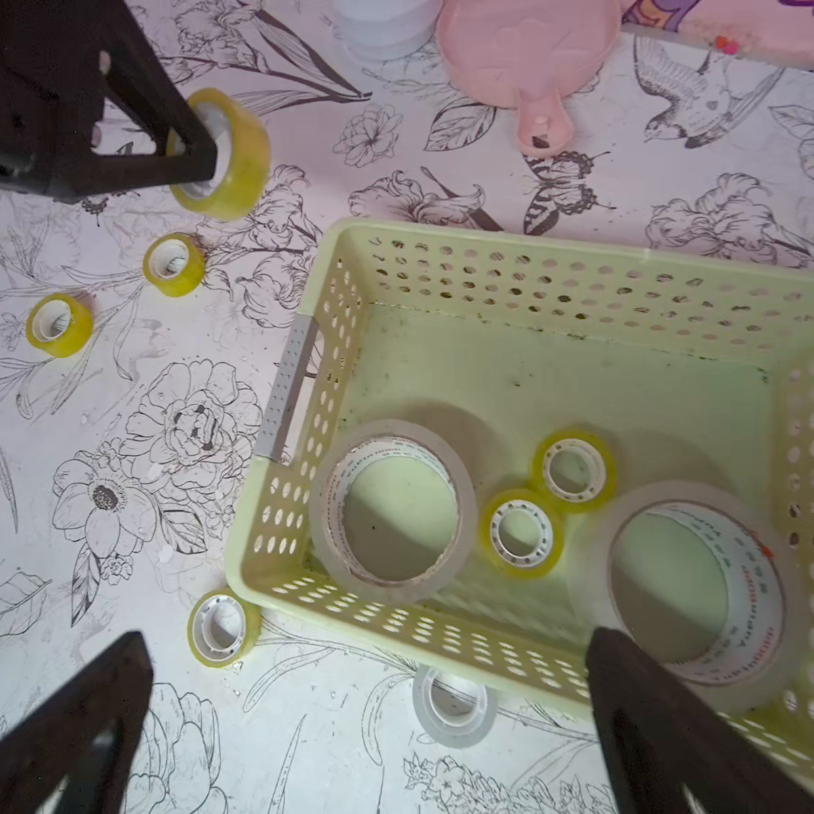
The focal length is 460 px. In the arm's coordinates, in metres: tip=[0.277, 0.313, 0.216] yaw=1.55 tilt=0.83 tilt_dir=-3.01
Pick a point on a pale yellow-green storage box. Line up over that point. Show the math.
Pale yellow-green storage box: at (493, 337)
Going straight down, the gripper lands at: (425, 609)
Gap right in the image ≈ 0.054 m
Gap up in the image ≈ 0.168 m
Image right, in the arm's axes = (cos(yaw), sin(yaw)) = (cos(1.55), sin(1.55)) = (0.021, 1.000)
Image up, in the arm's axes = (-sin(yaw), cos(yaw)) = (-1.000, 0.021)
Move = gap right × image right + gap up × image up = 0.054 × (0.021, 1.000) + 0.168 × (-1.000, 0.021) = (-0.167, 0.058) m
Target = tip + move = (0.277, 0.313) + (-0.167, 0.058) = (0.110, 0.371) m
Length of the move = √((-0.167)² + 0.058²) = 0.177 m
Lined up before moving (within 0.02 m)? 0.177 ≥ 0.02, so no
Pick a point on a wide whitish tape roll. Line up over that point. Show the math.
Wide whitish tape roll: at (380, 439)
Going straight down, the gripper lands at: (425, 609)
Gap right in the image ≈ -0.022 m
Gap up in the image ≈ 0.090 m
Image right, in the arm's axes = (cos(yaw), sin(yaw)) = (cos(1.55), sin(1.55)) = (0.021, 1.000)
Image up, in the arm's axes = (-sin(yaw), cos(yaw)) = (-1.000, 0.021)
Move = gap right × image right + gap up × image up = -0.022 × (0.021, 1.000) + 0.090 × (-1.000, 0.021) = (-0.090, -0.020) m
Target = tip + move = (0.277, 0.313) + (-0.090, -0.020) = (0.187, 0.293) m
Length of the move = √((-0.090)² + (-0.020)²) = 0.092 m
Lined up before moving (within 0.02 m)? 0.092 ≥ 0.02, so no
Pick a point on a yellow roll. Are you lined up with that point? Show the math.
Yellow roll: at (59, 326)
Going straight down, the gripper lands at: (425, 609)
Gap right in the image ≈ -0.310 m
Gap up in the image ≈ 0.207 m
Image right, in the arm's axes = (cos(yaw), sin(yaw)) = (cos(1.55), sin(1.55)) = (0.021, 1.000)
Image up, in the arm's axes = (-sin(yaw), cos(yaw)) = (-1.000, 0.021)
Move = gap right × image right + gap up × image up = -0.310 × (0.021, 1.000) + 0.207 × (-1.000, 0.021) = (-0.214, -0.306) m
Target = tip + move = (0.277, 0.313) + (-0.214, -0.306) = (0.063, 0.007) m
Length of the move = √((-0.214)² + (-0.306)²) = 0.373 m
Lined up (within 0.02 m)? 0.373 ≥ 0.02, so no
